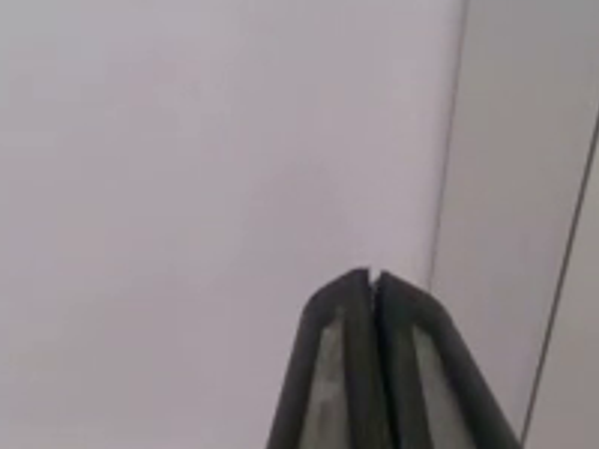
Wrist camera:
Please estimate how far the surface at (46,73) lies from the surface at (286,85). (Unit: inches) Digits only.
6.4
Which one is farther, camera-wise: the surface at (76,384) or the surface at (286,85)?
surface at (76,384)
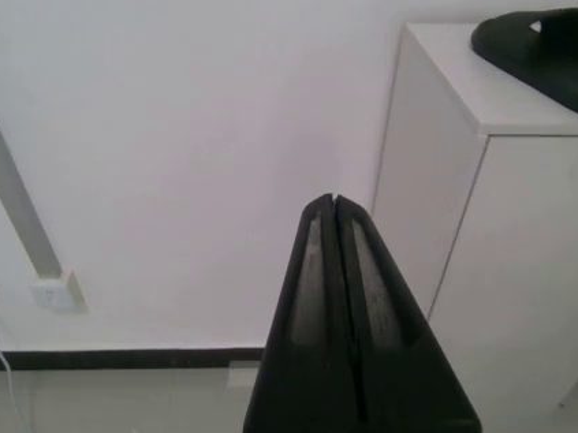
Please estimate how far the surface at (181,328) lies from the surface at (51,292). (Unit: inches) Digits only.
9.0
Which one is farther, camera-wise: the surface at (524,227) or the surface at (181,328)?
surface at (181,328)
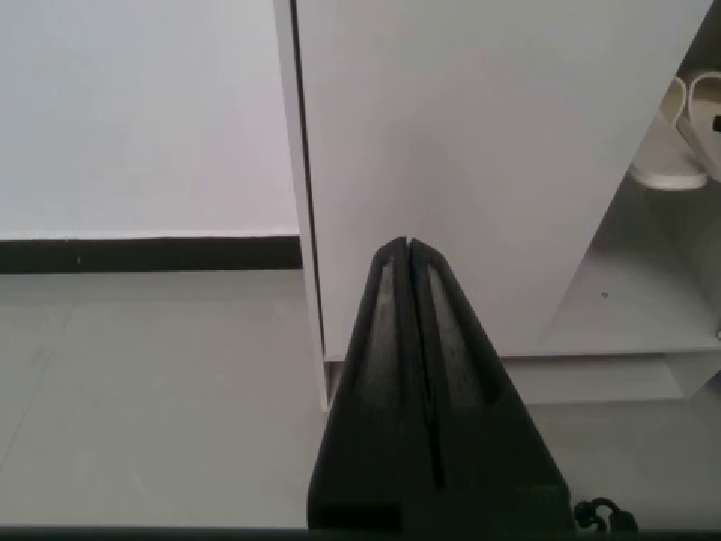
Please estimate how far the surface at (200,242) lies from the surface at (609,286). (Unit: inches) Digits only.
20.4
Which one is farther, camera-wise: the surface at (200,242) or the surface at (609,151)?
surface at (200,242)
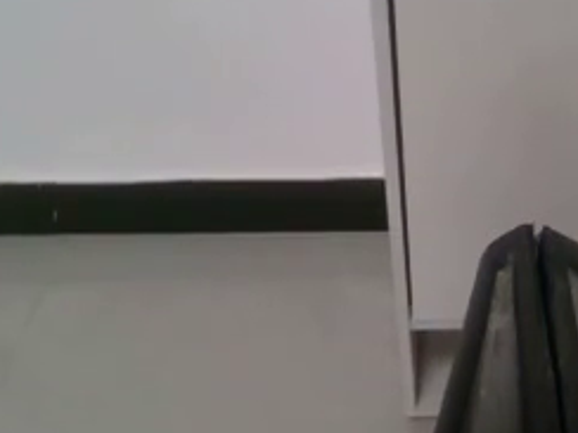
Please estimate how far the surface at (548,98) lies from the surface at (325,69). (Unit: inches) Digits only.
12.2
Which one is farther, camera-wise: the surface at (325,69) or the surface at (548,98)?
surface at (325,69)
